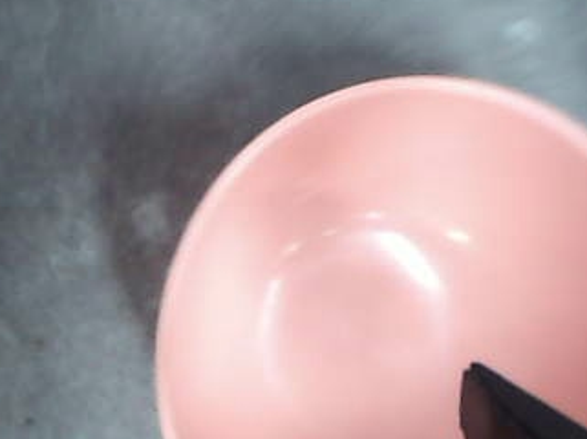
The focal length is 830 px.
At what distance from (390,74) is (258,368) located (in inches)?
3.56

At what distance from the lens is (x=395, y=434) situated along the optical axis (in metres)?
0.220

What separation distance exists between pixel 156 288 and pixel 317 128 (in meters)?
0.066

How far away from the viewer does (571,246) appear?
0.683ft

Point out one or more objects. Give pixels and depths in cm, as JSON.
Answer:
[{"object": "red bowl", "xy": [434, 339], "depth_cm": 22.6}]

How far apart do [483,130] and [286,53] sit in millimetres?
64

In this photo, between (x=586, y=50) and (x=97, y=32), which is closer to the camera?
(x=97, y=32)

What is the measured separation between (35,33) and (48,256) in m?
0.059

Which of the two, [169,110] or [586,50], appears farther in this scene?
[586,50]

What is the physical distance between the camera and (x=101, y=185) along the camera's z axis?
8.37 inches

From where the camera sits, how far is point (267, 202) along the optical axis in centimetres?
19.4

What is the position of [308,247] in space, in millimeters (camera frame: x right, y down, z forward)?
(4, 7, 218)

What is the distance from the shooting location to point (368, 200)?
0.716 ft

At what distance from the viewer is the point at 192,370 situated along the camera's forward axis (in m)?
0.177

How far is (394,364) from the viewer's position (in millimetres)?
224

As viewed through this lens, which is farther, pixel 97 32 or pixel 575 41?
pixel 575 41

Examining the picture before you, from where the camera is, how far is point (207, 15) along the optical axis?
0.225m

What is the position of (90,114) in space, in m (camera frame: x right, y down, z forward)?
(-0.053, -0.028, 0.214)
